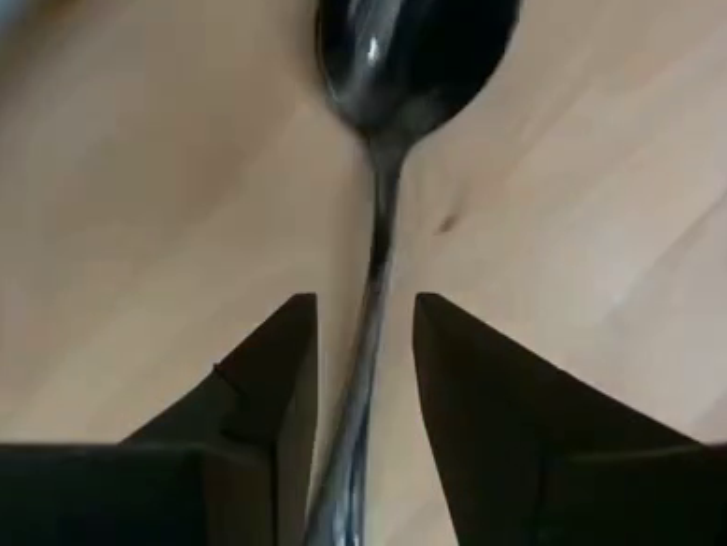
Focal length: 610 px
do i go right to grab the spoon? True or false?
Answer:
True.
What is the forward (approach-axis) distance from the jaw tips to the spoon? Give it in m.
Answer:
0.020
